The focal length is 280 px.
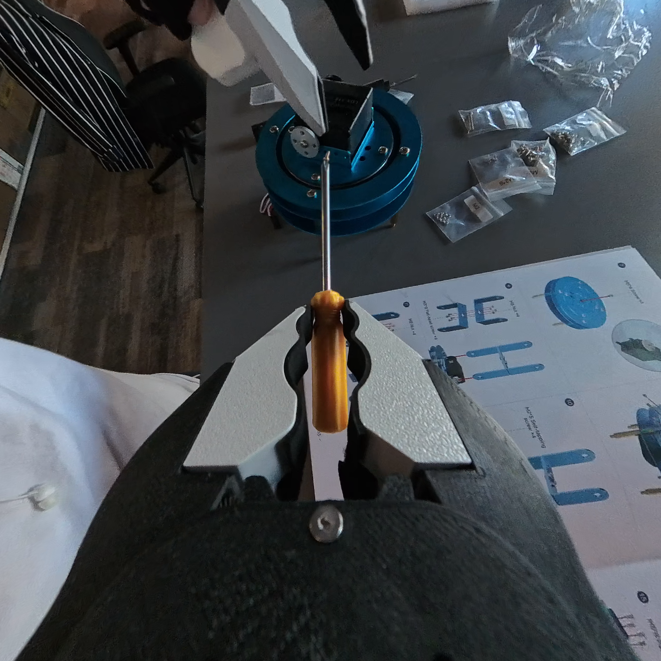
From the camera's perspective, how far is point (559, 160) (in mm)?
264

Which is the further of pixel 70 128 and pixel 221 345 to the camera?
pixel 70 128

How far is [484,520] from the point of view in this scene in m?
0.05

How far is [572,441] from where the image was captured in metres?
0.18

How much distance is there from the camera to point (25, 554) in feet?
0.57

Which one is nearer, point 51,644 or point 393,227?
point 51,644

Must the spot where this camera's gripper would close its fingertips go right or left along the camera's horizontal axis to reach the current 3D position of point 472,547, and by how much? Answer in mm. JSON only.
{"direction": "right", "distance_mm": 26}

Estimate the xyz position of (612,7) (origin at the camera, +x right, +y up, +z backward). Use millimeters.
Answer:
(304, 348, -299)

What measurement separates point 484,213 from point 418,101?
165 mm

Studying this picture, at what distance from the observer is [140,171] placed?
1.99 meters

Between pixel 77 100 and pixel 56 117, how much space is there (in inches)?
4.63

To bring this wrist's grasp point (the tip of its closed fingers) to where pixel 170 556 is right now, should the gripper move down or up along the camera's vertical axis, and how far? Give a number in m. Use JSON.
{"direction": "down", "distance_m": 0.051}

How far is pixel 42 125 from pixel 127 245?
1.68m

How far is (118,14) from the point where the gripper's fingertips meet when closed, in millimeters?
4455

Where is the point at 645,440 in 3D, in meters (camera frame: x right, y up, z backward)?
(0.195, -0.068, -0.171)

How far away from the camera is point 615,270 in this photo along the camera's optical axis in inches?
8.78

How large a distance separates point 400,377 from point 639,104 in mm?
415

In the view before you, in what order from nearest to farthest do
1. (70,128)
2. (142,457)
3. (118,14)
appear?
(142,457)
(70,128)
(118,14)

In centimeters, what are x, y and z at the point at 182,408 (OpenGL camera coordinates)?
(-4.2, -2.2, -7.8)

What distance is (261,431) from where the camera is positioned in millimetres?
71

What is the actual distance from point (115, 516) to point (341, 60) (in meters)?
0.48

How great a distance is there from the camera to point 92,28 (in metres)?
2.64

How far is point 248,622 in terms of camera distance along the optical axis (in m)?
0.04

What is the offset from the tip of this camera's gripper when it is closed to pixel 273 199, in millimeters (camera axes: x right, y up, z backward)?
(-40, 84, -51)

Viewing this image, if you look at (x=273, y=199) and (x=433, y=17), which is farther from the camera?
(x=433, y=17)

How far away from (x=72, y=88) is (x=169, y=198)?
0.71 metres

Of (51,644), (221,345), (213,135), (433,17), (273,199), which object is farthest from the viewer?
(433,17)
